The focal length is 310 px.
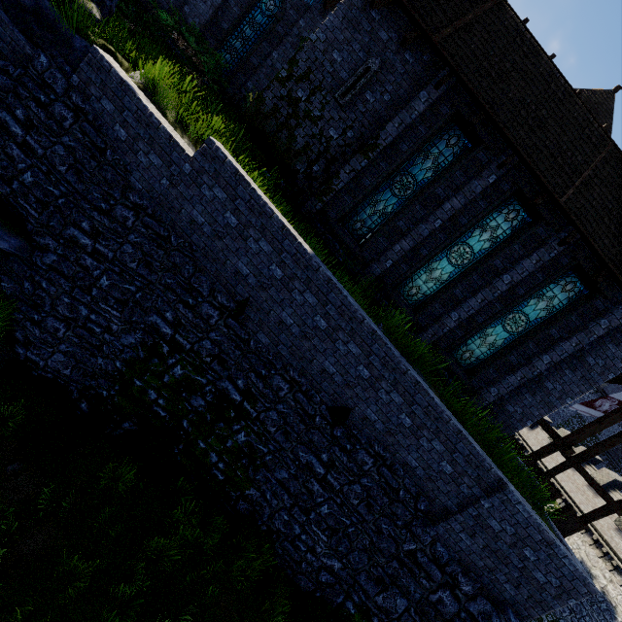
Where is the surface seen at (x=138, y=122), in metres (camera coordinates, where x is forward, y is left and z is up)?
(6.68, 3.71, 4.04)

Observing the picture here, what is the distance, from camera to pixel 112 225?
23.2ft

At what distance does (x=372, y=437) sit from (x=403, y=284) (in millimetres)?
5640

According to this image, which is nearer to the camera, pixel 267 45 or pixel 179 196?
pixel 179 196

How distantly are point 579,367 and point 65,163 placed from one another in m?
16.0

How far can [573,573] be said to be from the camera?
23.7ft

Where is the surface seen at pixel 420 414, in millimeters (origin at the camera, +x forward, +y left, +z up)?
(7082, -2490, -2357)

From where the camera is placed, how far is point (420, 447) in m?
7.26

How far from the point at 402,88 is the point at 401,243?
4.72m

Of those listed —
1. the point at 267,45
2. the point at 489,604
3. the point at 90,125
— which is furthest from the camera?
the point at 267,45

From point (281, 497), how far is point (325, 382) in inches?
122

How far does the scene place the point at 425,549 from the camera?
299 inches

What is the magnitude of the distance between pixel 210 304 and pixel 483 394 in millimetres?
9665

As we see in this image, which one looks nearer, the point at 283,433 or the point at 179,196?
the point at 179,196

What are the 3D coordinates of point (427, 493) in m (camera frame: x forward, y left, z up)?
(7.49, -2.80, -4.39)

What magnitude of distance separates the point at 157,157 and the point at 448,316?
9.50m

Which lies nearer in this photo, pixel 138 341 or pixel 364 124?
pixel 138 341

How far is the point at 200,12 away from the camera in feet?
41.5

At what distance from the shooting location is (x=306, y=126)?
1036 cm

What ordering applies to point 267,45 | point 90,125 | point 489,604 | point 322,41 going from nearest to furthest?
point 90,125 < point 489,604 < point 322,41 < point 267,45

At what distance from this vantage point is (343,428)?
24.4 feet

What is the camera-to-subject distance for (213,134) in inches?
335

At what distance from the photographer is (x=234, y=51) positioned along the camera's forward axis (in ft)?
42.5
